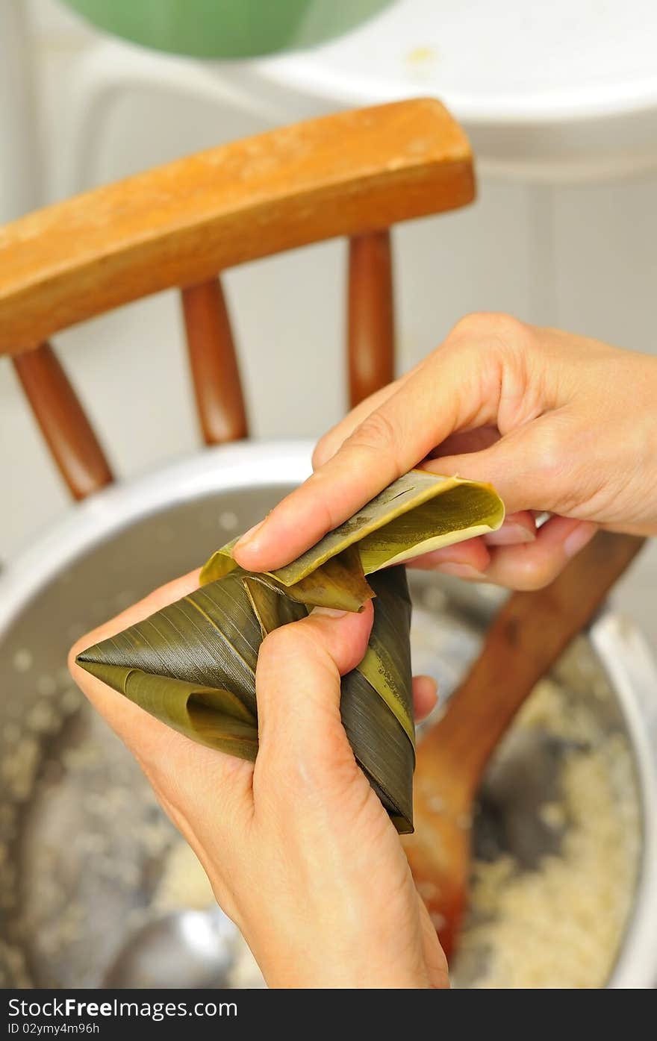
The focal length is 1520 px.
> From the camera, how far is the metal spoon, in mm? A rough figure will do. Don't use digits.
Five hundred sixty-eight millimetres.
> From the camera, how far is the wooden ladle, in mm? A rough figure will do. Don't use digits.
Five hundred forty-five millimetres.
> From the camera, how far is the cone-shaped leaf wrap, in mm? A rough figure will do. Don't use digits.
Four hundred twelve millimetres.
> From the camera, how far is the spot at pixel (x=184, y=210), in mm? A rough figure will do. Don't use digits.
Four hundred sixty-six millimetres.
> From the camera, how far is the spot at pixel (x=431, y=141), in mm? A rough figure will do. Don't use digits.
Four hundred seventy millimetres.
